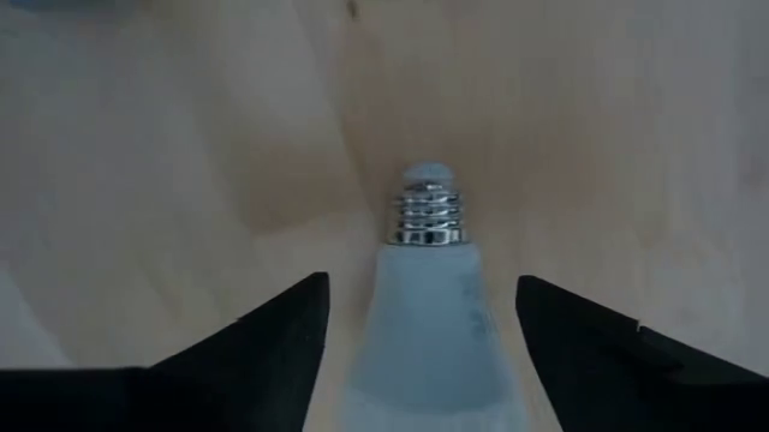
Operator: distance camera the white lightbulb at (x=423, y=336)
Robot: 113 mm
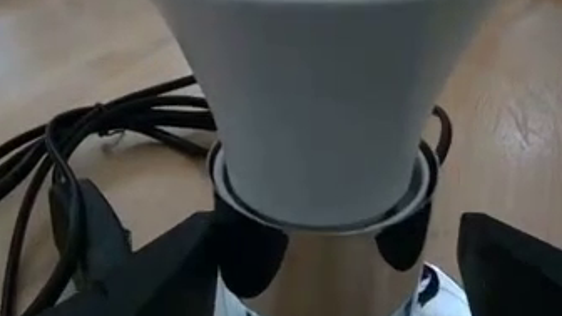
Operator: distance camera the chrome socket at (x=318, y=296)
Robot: 88 mm
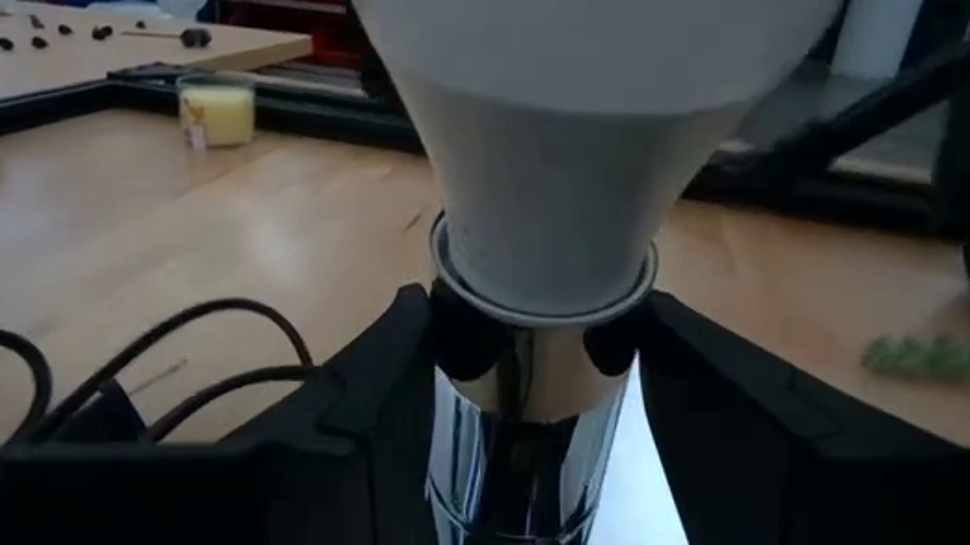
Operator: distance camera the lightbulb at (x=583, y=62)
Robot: 63 mm
